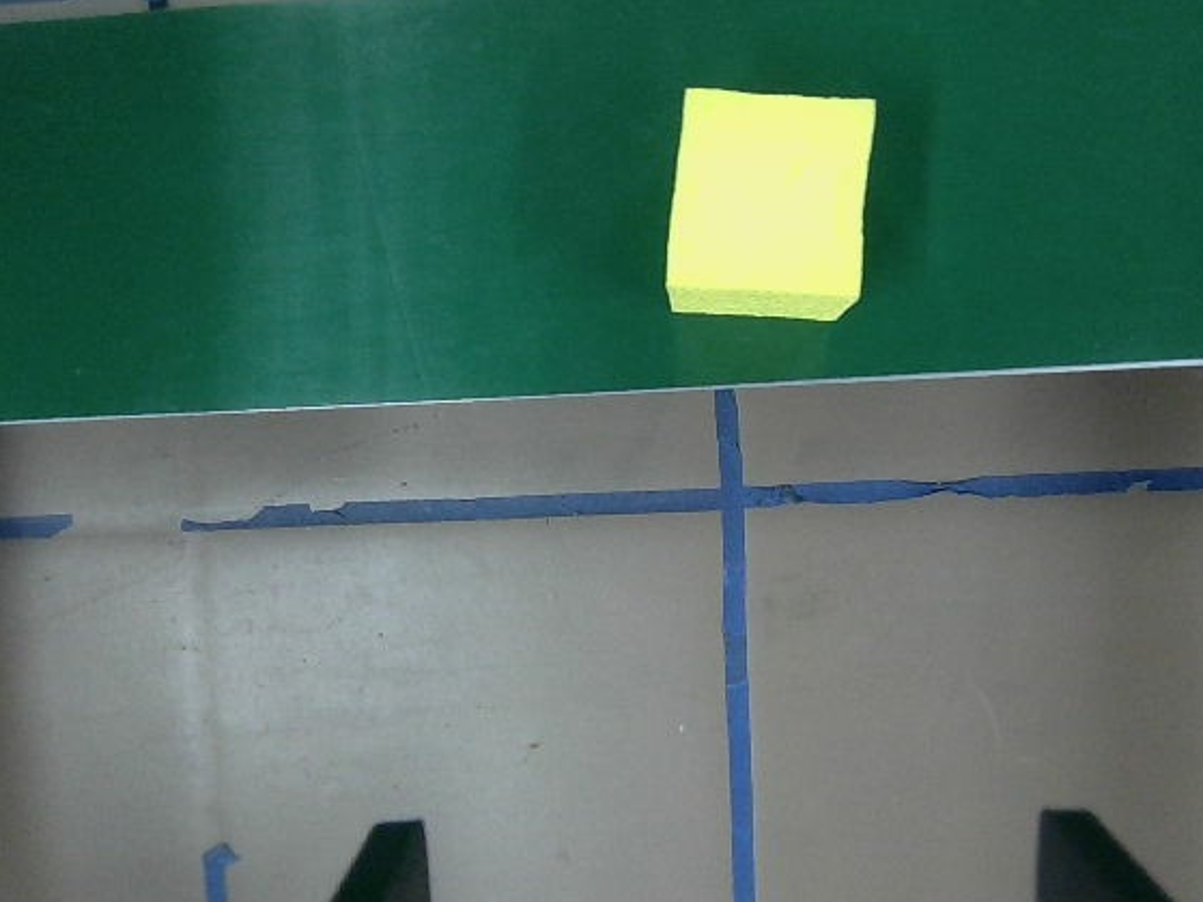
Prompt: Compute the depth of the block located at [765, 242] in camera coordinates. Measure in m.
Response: 0.331 m from the camera.

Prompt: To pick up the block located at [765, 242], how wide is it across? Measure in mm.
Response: Close to 63 mm.

